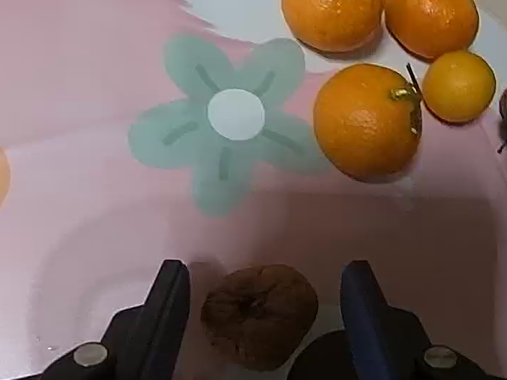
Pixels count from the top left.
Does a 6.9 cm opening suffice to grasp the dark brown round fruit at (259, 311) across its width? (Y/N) Y
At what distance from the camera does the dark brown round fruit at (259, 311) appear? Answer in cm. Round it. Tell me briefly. Roughly 11 cm.
